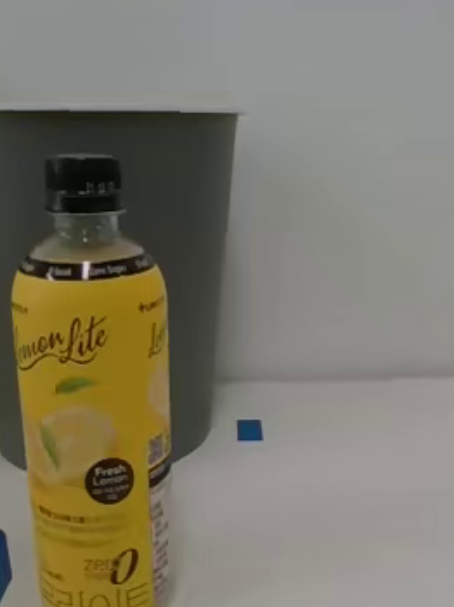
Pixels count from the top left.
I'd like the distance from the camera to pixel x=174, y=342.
Measured from the camera, pixel x=174, y=342 is 434 millimeters away.
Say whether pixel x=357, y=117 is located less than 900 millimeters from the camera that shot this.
Yes.
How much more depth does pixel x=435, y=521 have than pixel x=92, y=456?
Depth-wise, pixel x=435, y=521 exceeds pixel x=92, y=456 by 117 millimeters.
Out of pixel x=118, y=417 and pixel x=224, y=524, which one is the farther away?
Given pixel x=118, y=417 and pixel x=224, y=524, the farther one from the lens is pixel x=224, y=524.
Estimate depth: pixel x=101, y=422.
Pixel x=101, y=422 is at a depth of 270 millimeters.
